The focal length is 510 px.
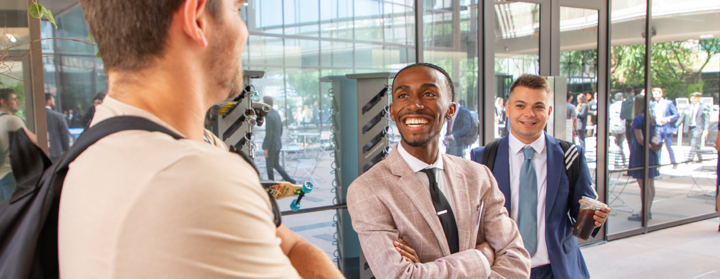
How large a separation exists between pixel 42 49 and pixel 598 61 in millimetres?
5277

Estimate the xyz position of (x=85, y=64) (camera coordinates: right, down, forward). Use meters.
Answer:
(-1.81, -0.49, 3.41)

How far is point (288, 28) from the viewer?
416 centimetres

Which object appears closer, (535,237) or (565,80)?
(535,237)

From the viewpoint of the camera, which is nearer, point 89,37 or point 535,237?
point 89,37

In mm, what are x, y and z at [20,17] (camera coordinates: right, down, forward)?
(-2124, -763, 3242)

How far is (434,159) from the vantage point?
5.50ft

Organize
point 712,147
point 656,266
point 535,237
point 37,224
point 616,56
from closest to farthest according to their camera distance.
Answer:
1. point 37,224
2. point 535,237
3. point 656,266
4. point 616,56
5. point 712,147

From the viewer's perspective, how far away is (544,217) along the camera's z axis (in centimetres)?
226

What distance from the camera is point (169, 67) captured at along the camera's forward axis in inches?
25.6

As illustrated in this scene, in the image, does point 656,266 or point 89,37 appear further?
point 656,266

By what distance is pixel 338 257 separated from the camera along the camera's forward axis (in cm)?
429

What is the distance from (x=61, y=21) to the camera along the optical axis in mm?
3358

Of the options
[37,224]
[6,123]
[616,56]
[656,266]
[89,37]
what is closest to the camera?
[37,224]

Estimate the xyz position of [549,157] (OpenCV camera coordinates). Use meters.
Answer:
(0.88, 0.08, 2.33)

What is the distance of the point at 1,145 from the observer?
3.20 metres

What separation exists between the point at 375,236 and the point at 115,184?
991 mm

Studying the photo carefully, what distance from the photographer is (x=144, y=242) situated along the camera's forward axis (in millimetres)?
486

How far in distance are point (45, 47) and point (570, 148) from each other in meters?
3.27

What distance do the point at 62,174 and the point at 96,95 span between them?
325 cm

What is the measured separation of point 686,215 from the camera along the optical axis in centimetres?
670

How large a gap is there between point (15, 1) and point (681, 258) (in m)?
6.07

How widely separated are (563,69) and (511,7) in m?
0.92
